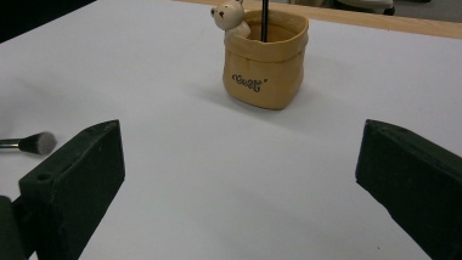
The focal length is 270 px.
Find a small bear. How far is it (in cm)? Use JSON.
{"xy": [227, 13], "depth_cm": 22.6}
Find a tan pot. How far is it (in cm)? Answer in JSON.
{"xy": [264, 68], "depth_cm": 23.7}
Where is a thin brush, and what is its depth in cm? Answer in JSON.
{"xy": [38, 143], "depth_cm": 25.5}
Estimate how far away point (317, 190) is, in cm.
19.9
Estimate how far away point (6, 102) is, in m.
0.347
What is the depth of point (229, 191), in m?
0.208
